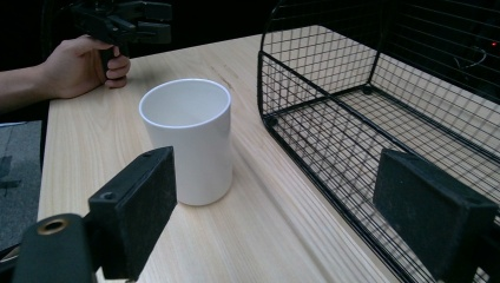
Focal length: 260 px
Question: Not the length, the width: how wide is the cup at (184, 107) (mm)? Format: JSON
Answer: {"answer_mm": 62}

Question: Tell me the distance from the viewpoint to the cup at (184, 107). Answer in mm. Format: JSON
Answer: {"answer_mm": 247}

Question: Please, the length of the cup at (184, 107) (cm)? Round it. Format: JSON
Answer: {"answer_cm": 11}

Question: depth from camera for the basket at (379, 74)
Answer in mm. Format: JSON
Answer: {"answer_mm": 417}

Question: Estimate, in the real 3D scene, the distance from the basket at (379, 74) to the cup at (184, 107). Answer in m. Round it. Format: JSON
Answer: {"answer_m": 0.33}

